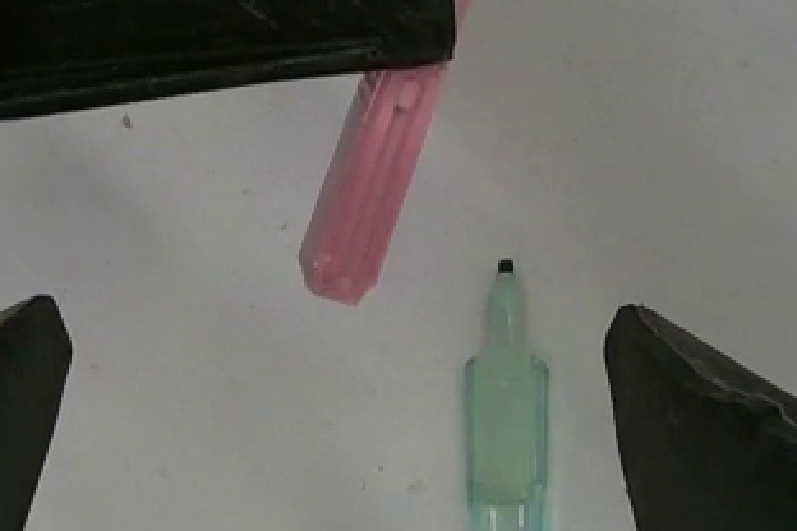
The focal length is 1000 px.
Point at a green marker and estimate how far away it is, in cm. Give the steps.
Position in the image: (509, 381)
Edges: (468, 444), (545, 444)
Size in pixels = 545 - 468 = 77 px
Physical size ≈ 2.4 cm
Depth = focal length · physical size / size in pixels = 1000 · 2.4 / 77 = 31.2 cm
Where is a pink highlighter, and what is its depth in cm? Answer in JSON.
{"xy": [379, 151], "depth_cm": 16.6}
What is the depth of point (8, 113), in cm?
14.0
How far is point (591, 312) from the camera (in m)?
0.333
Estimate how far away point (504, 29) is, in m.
0.374
